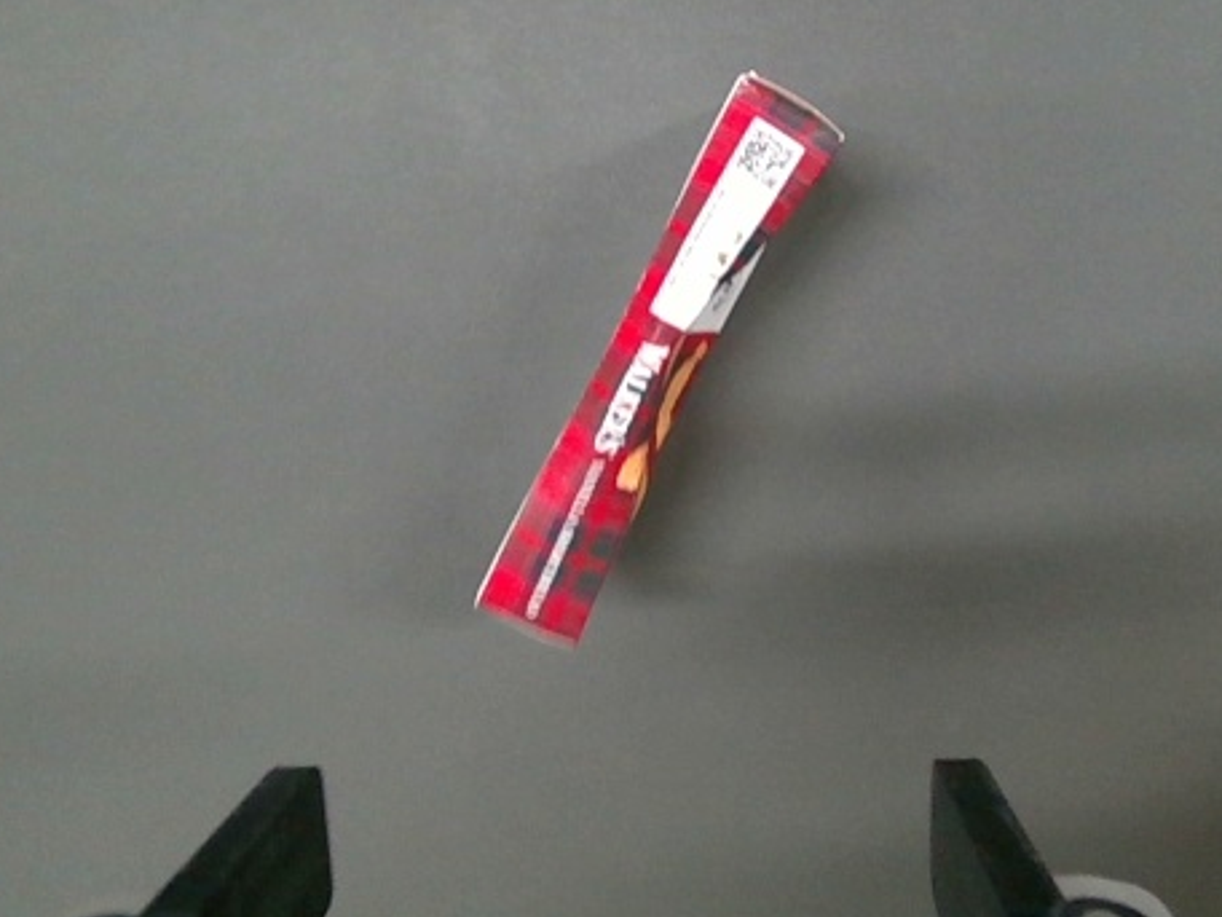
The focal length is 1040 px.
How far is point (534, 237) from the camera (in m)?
0.45
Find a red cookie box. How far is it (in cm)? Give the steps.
Pixel: (663, 360)
Endpoints: (517, 625), (797, 96)
Size in the image = √((797 − 517)² + (625 − 96)²) = 599 px
True size ≈ 21.1 cm
Depth = focal length × true size ÷ size in the image = 1040 × 21.1 ÷ 599 = 36.6 cm
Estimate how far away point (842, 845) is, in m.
0.51
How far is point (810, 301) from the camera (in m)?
0.45
